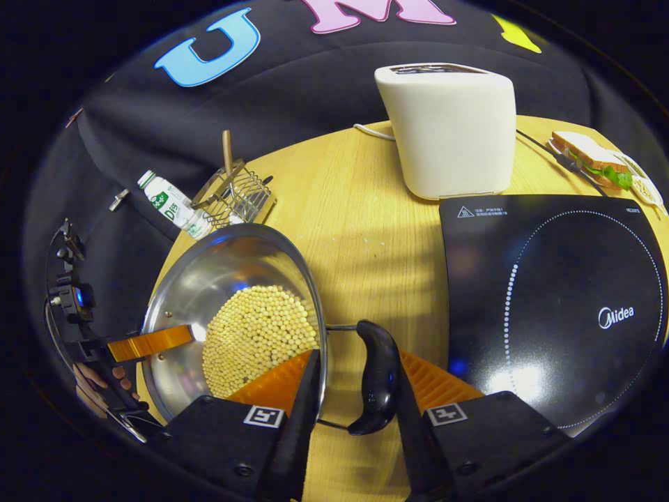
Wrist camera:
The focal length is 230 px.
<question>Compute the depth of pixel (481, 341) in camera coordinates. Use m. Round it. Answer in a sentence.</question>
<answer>Pixel (481, 341) appears at a camera distance of 0.10 metres.</answer>
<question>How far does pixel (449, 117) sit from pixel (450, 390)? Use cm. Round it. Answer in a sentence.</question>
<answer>A string stretched from pixel (450, 390) to pixel (449, 117) would measure 21 centimetres.</answer>
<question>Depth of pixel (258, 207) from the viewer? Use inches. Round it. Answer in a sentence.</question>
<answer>Measured from the camera, pixel (258, 207) is 13 inches away.</answer>
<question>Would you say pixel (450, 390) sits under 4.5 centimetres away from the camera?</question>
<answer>no</answer>
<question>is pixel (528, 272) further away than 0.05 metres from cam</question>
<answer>yes</answer>
